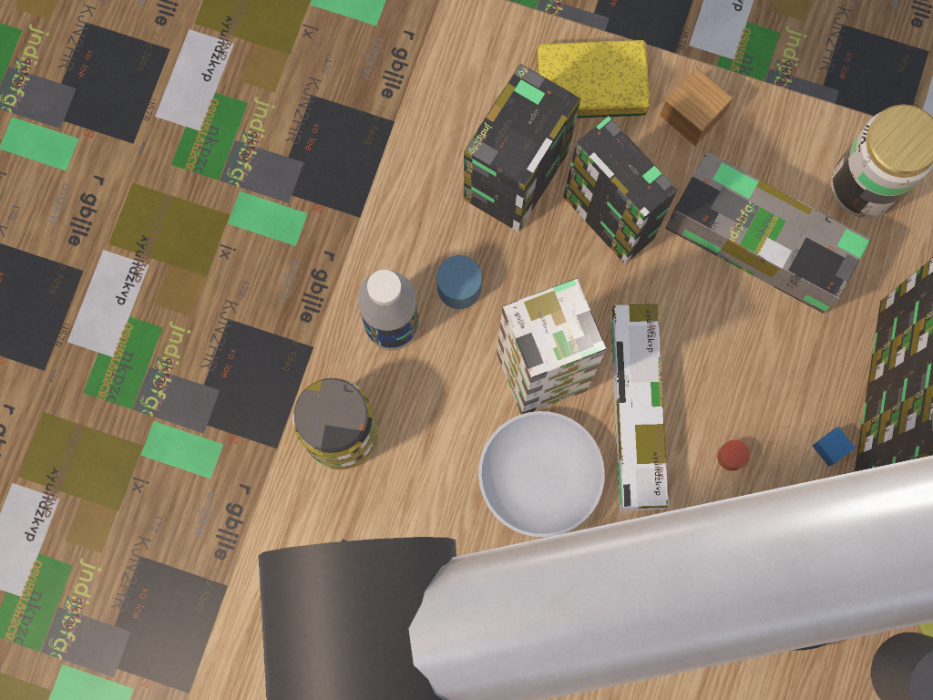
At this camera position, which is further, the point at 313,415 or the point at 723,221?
the point at 723,221

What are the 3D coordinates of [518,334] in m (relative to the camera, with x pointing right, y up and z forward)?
(0.045, 0.013, 1.341)

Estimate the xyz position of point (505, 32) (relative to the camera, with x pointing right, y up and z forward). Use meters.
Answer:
(0.040, 0.328, 1.627)

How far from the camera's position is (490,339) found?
1566mm

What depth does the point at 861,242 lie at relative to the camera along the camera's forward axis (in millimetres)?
1516

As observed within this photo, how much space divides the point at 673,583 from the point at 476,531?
29.74 inches

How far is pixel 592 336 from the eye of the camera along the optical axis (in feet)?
4.399

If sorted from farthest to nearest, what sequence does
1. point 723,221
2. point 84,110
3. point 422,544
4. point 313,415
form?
1. point 84,110
2. point 723,221
3. point 313,415
4. point 422,544

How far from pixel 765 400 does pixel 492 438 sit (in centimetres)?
27.6

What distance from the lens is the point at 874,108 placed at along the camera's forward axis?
2408mm

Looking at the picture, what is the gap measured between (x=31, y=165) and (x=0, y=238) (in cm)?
12.1

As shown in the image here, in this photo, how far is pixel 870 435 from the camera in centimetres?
150.4

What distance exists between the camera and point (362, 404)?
55.99 inches

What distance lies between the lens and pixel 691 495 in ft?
5.046

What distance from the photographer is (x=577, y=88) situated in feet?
5.202

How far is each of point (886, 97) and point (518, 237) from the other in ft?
3.450

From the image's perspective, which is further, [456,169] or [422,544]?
[456,169]
